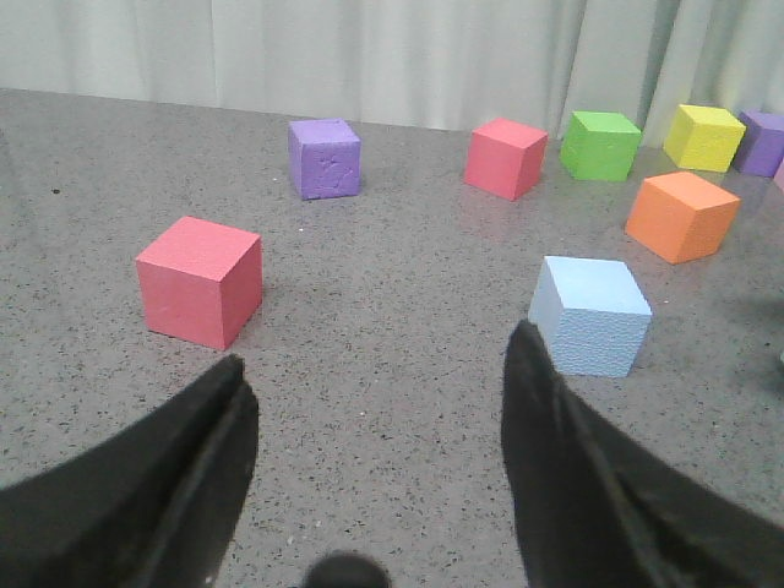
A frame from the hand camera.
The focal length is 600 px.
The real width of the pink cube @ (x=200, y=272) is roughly 3.6 inches.
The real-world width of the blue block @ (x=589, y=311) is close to 3.4 inches.
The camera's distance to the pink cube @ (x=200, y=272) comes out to 15.1 inches.
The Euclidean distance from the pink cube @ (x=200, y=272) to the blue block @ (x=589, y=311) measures 10.0 inches.
